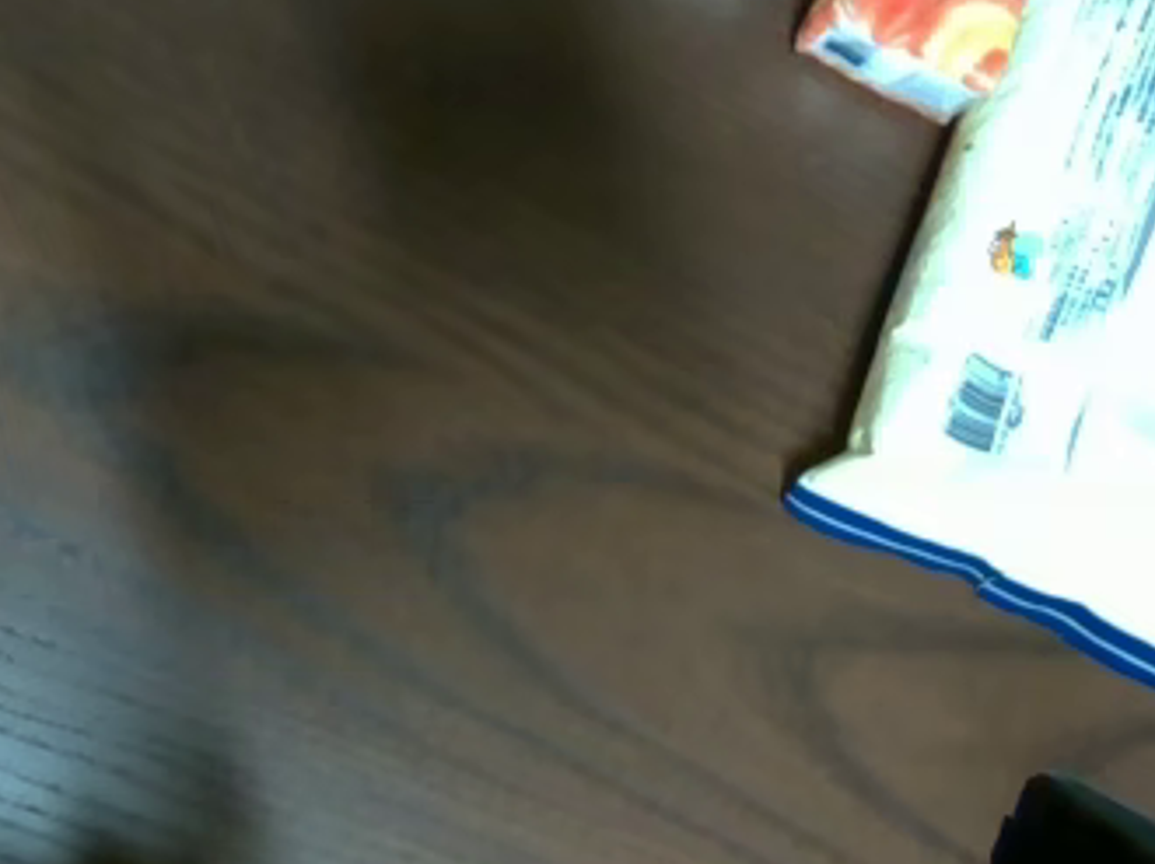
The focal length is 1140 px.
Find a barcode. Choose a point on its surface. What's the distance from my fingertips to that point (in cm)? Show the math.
Where the fingertips would meet: pixel (429, 846), depth: about 9.5 cm
Barcode: pixel (981, 404), depth: about 29.5 cm
Ahead = object depth - fingertip depth = 29.5 - 9.5 = 20.0 cm
Right of the fingertips: about 14.2 cm
Down from the fingertips: about -4.4 cm
Distance = sqrt(ahead^2 + right^2 + down^2) = sqrt(20.0^2 + 14.2^2 + (-4.4)^2) = 24.9 cm
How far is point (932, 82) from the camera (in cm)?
31.0
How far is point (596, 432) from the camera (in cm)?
30.1
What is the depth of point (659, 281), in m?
0.31
